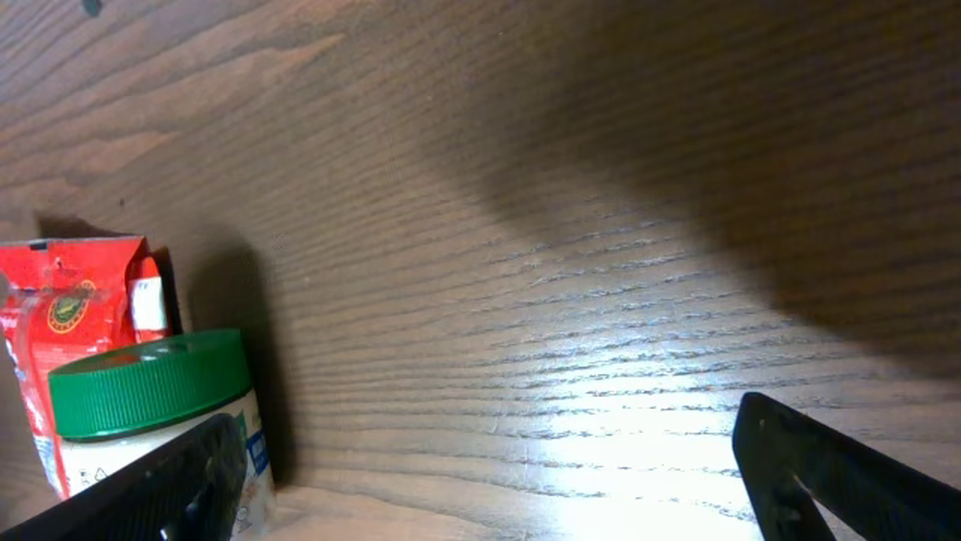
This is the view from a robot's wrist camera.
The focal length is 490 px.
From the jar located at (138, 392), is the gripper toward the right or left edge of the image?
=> right
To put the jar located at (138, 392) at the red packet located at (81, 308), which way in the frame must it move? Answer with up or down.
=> up
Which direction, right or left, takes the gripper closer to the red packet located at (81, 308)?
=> left
